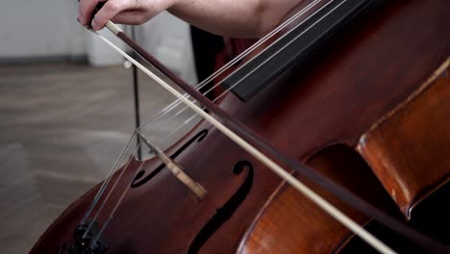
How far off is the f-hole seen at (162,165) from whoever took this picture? 105.9 cm.
